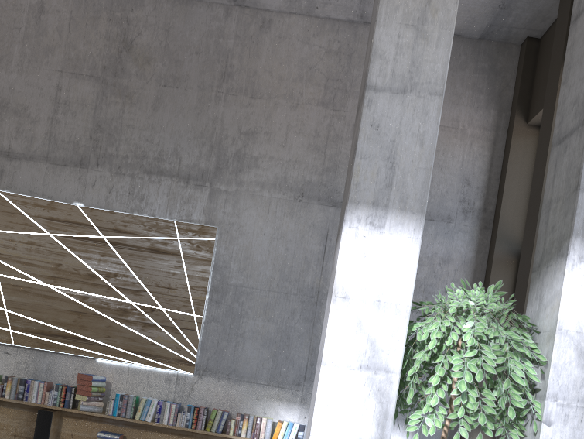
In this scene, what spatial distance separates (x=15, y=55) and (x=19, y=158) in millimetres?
1079

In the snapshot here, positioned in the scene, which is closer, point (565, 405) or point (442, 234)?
point (565, 405)

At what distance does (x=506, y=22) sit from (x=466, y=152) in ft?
4.00

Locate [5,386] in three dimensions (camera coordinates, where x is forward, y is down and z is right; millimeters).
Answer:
(6412, 1624, -2842)

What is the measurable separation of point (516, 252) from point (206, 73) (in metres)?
3.60

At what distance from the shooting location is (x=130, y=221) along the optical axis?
6987mm

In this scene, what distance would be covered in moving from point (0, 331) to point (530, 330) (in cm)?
518

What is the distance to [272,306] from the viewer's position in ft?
22.5

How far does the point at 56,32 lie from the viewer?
7420mm

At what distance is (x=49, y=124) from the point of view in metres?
7.22

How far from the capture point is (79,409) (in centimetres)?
633

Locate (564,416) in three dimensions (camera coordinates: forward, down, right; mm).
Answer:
(3371, 983, 1375)

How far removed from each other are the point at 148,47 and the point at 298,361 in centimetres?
359

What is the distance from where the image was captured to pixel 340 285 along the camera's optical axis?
350 cm

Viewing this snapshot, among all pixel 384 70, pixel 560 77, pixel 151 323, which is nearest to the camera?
pixel 384 70

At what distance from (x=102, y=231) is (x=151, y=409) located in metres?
1.91

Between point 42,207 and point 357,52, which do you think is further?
point 357,52

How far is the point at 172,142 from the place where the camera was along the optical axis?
719 centimetres

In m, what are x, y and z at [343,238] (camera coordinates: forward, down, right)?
(3.55, 0.10, 0.26)

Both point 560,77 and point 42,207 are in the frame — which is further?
point 42,207

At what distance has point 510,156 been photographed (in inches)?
276

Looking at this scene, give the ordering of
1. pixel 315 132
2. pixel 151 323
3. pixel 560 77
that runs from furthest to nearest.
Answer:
pixel 315 132 > pixel 151 323 > pixel 560 77

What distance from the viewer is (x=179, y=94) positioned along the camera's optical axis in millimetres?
7298
